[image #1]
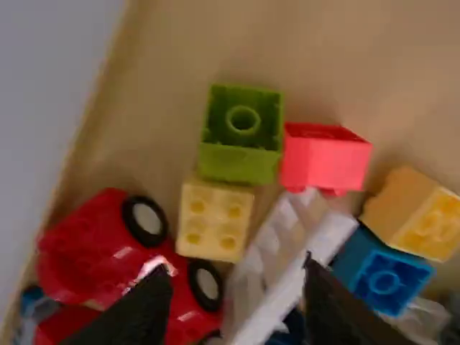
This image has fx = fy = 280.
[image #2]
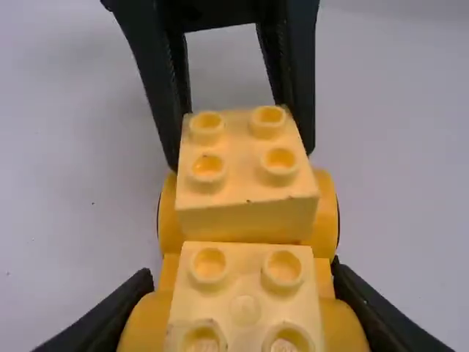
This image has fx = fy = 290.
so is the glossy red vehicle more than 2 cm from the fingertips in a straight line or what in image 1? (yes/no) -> yes
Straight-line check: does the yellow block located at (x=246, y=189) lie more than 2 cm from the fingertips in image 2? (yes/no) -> yes
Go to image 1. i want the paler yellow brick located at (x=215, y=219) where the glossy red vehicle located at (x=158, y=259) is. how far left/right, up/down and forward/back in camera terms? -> 2.8 cm left, 2.0 cm down and 0.4 cm forward
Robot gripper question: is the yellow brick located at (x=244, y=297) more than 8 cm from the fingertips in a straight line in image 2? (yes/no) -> no
